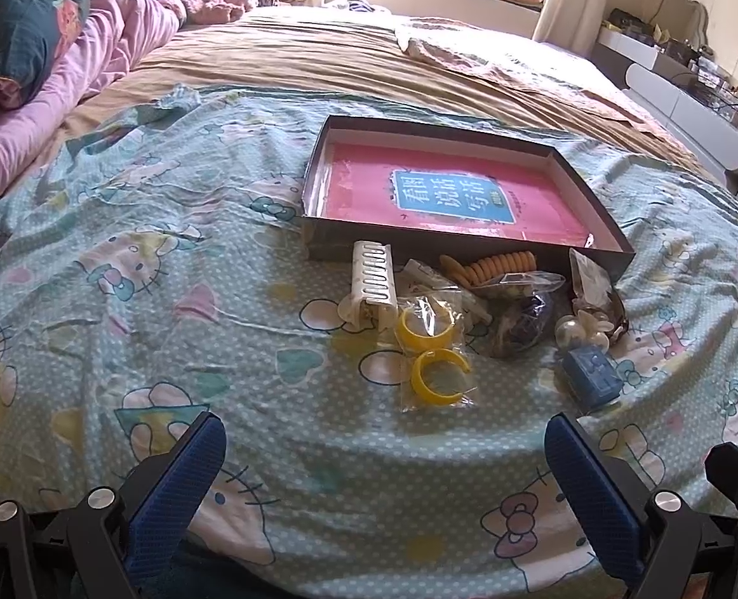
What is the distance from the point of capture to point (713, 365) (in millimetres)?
267

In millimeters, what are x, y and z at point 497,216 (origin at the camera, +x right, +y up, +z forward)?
(130, 85, 376)

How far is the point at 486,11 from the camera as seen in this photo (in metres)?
2.15

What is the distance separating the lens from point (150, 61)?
0.76 m

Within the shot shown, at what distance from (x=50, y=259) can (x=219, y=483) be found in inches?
10.41

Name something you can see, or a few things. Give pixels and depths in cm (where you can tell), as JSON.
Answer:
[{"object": "cream hair comb", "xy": [374, 282], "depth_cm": 24.4}, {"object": "shallow dark box", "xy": [314, 205]}, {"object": "small blue box", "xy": [593, 374], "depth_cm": 22.7}]

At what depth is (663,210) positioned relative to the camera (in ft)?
1.46

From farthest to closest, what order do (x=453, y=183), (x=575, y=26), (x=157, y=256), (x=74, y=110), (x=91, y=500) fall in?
1. (x=575, y=26)
2. (x=74, y=110)
3. (x=453, y=183)
4. (x=157, y=256)
5. (x=91, y=500)

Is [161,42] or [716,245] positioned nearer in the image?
[716,245]

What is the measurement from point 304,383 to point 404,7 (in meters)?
2.93

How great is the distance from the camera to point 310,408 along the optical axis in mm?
220

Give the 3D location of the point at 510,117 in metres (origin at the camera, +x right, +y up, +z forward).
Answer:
(0.247, 0.324, 0.606)

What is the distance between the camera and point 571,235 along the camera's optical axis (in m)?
0.37

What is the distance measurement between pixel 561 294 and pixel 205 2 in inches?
67.82

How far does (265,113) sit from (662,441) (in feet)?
1.99

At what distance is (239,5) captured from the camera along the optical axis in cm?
124.6

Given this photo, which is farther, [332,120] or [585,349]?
[332,120]

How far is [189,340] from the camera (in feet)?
0.78
